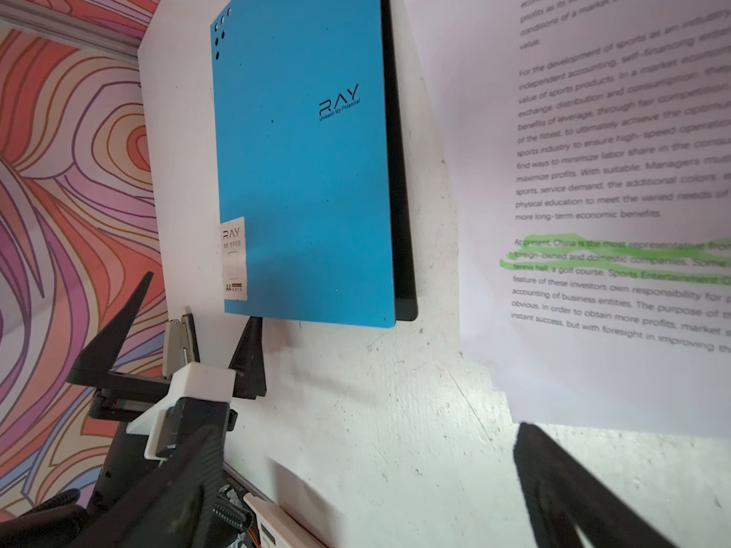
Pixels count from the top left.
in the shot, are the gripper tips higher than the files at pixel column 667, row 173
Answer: no
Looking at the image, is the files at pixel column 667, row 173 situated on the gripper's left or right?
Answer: right
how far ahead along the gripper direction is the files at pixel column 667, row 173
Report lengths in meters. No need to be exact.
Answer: around 0.07 meters
